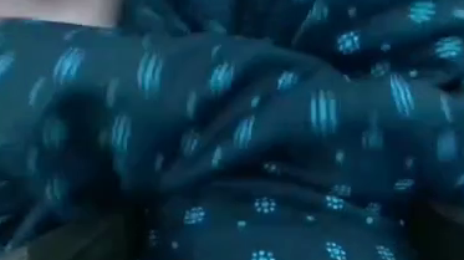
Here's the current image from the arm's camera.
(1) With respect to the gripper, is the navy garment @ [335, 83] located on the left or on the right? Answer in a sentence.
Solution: Relative to my fingers, the navy garment @ [335, 83] is on my right.
